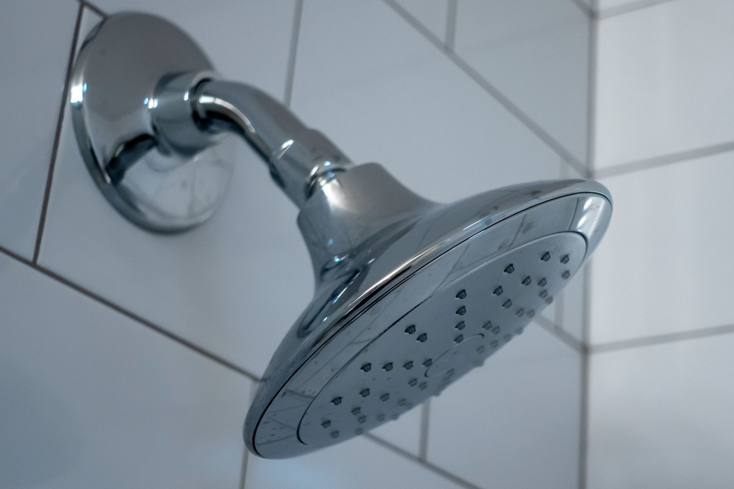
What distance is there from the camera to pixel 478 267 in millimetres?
399

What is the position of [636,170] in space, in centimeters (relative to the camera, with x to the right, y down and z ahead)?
(25, -7, 103)

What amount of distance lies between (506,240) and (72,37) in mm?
301

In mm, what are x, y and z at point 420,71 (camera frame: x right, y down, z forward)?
(42, -136, 857)

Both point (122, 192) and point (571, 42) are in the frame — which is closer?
point (122, 192)

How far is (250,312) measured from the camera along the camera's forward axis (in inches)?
26.2

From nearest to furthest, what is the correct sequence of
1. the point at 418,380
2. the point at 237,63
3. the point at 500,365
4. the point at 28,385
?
1. the point at 418,380
2. the point at 28,385
3. the point at 237,63
4. the point at 500,365

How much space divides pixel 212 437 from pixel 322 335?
0.82ft

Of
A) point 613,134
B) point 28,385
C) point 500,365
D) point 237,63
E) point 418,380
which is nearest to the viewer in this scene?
point 418,380

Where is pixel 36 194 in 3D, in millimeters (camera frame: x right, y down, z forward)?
(-167, -25, 551)

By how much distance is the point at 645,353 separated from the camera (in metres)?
0.96

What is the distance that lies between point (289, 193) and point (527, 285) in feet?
0.42

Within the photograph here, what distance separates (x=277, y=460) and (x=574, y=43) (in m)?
0.59

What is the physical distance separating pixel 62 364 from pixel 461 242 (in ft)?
0.82

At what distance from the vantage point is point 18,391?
52cm

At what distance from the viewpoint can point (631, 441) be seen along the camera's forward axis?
0.94m

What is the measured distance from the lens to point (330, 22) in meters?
0.77

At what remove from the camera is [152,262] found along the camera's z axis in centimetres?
61

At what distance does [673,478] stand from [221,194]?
0.48 meters

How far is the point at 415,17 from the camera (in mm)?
867

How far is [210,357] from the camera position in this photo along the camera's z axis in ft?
2.07

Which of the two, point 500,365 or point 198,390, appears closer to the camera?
point 198,390

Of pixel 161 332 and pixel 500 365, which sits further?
pixel 500 365
